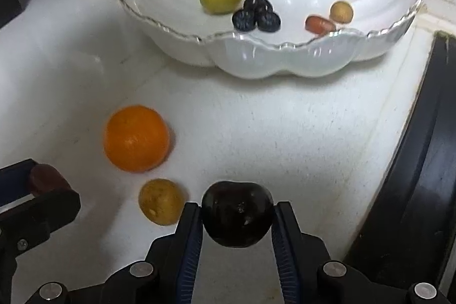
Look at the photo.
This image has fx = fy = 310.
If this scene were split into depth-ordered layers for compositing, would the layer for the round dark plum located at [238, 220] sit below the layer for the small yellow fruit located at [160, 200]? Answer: No.
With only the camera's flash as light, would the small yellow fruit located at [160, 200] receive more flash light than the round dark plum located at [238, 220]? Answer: No.
